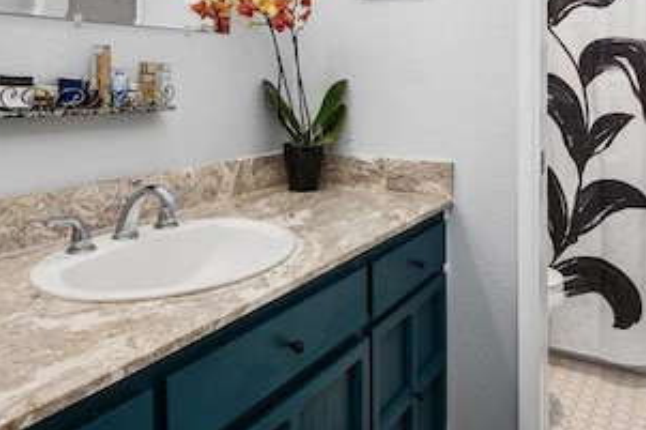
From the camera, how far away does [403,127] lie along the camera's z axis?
73.5 inches

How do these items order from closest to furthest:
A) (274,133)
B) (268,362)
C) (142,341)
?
(142,341) < (268,362) < (274,133)

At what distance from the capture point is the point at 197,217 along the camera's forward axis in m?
1.62

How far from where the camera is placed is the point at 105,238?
4.64 ft

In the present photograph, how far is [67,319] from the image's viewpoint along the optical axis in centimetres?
95

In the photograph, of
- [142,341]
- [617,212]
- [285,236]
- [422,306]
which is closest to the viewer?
[142,341]

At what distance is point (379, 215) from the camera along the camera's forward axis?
158cm

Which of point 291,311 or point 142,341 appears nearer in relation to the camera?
point 142,341

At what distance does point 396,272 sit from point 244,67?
80 centimetres

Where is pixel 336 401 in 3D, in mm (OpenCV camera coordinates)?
(34, 372, 1313)

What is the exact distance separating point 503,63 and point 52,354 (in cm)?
132

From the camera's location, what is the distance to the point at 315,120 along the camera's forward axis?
1.94 meters

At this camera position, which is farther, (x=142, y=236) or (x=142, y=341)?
(x=142, y=236)

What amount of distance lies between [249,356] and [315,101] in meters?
1.16

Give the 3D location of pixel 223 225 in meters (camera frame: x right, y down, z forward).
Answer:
(-0.23, 0.02, 1.51)

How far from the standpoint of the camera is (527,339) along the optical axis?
1739mm

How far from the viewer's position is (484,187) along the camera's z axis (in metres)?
1.75

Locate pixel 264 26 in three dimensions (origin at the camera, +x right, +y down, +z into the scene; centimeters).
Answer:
(-18, -60, 193)

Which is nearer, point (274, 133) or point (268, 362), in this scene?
point (268, 362)

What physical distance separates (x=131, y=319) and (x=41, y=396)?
22 cm

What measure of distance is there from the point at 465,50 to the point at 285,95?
611 millimetres

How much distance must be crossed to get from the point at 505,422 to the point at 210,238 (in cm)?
100

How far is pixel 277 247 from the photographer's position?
133 cm
